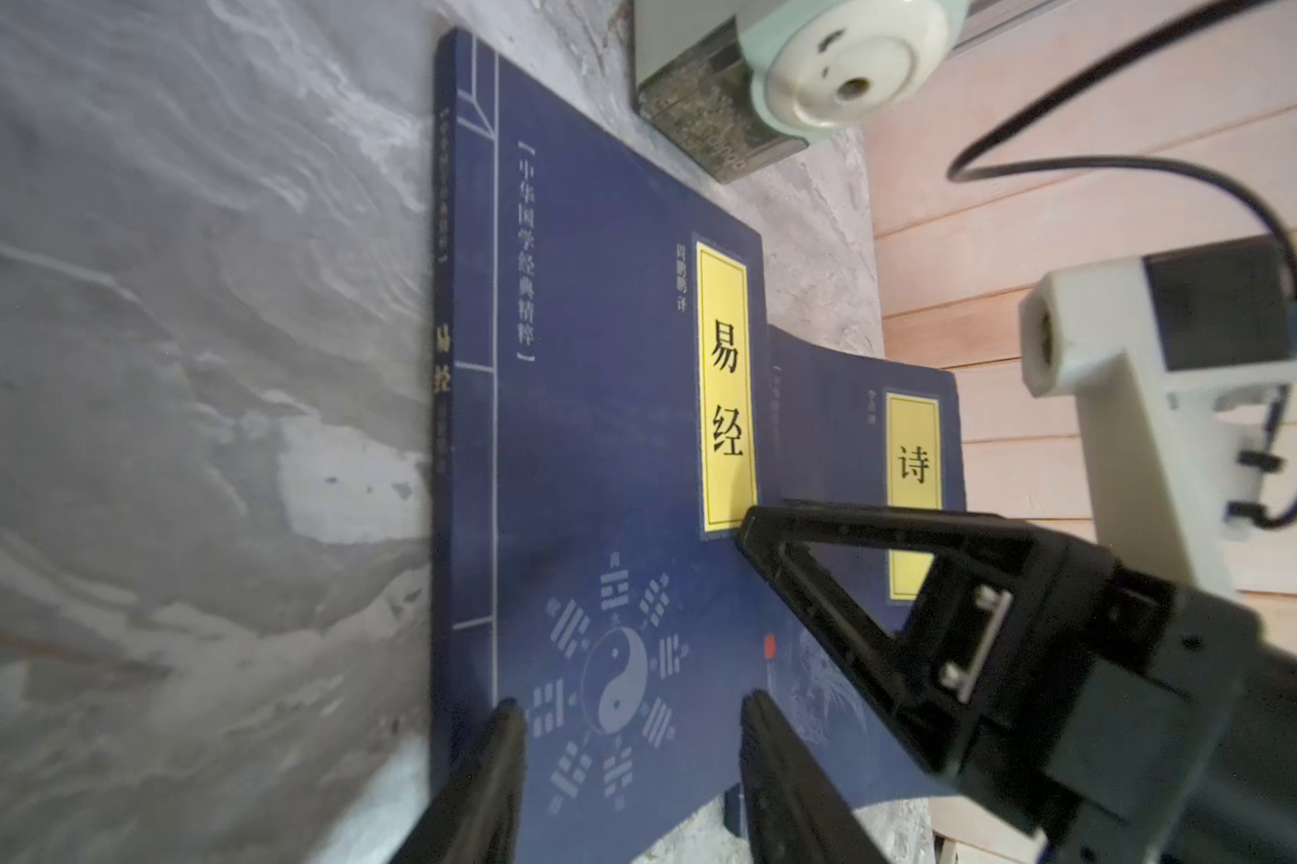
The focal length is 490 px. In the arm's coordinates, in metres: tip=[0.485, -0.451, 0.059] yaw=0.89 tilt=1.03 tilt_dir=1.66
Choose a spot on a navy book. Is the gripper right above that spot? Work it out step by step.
Navy book: pixel (600, 330)
Where the gripper would land: (554, 688)
Error right in the picture ≈ 0.009 m
Error up in the picture ≈ 0.081 m
Picture right, in the arm's axes = (cos(yaw), sin(yaw)) = (cos(0.89), sin(0.89)) = (0.629, 0.777)
Picture up, in the arm's axes = (-sin(yaw), cos(yaw)) = (-0.777, 0.629)
Move = error right × picture right + error up × picture up = 0.009 × (0.629, 0.777) + 0.081 × (-0.777, 0.629) = (-0.057, 0.058) m
Target = tip + move = (0.485, -0.451) + (-0.057, 0.058) = (0.428, -0.393) m
Distance to move = √((-0.057)² + 0.058²) = 0.081 m
Lined up (within 0.02 m)? 0.081 ≥ 0.02, so no
